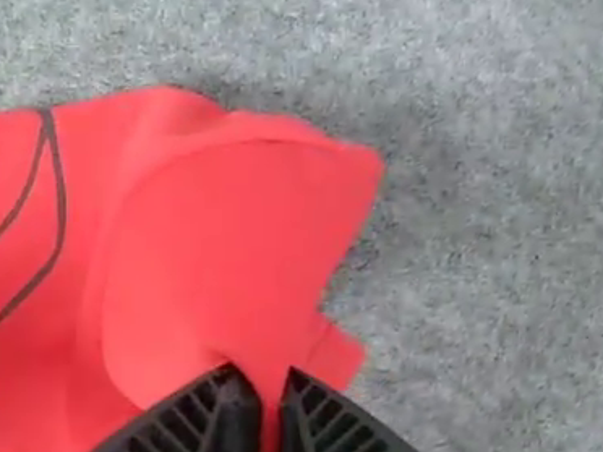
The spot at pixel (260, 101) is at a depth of 0.28 meters.
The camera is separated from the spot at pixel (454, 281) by 0.28 meters.
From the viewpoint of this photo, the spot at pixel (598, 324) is 0.29 meters away.
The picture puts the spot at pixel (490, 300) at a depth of 0.29 meters.
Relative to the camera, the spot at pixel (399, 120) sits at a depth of 0.29 meters.
